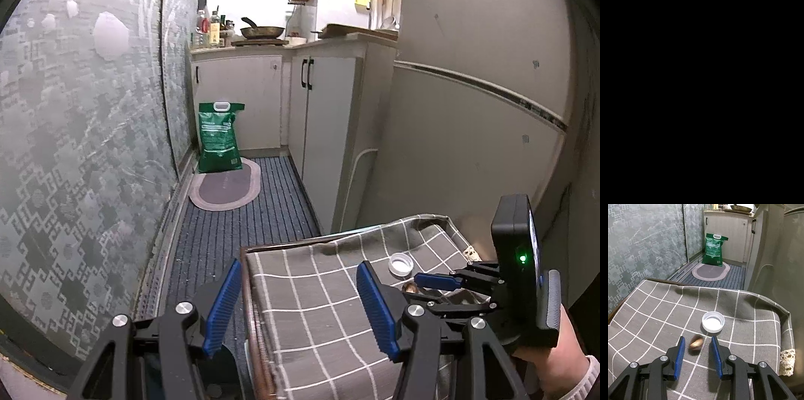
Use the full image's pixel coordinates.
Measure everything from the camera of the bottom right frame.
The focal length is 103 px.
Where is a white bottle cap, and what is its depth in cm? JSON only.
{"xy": [713, 322], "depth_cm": 14.7}
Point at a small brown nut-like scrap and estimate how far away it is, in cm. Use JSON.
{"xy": [696, 343], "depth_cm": 11.8}
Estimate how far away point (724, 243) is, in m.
1.060
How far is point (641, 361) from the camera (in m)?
0.101
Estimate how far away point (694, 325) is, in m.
0.145
